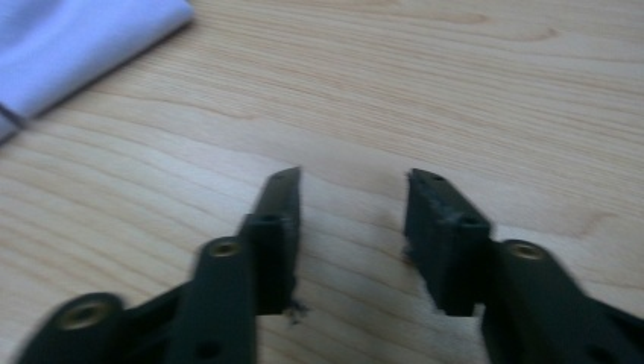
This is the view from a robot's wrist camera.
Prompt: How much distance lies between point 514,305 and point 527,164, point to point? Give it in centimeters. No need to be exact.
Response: 9 cm.

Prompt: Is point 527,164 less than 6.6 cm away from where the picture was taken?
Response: No.

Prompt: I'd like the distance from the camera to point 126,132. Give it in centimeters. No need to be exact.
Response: 13 cm.

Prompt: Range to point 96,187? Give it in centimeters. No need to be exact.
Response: 12 cm.

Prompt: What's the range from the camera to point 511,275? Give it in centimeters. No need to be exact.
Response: 6 cm.

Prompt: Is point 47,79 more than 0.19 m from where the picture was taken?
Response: No.

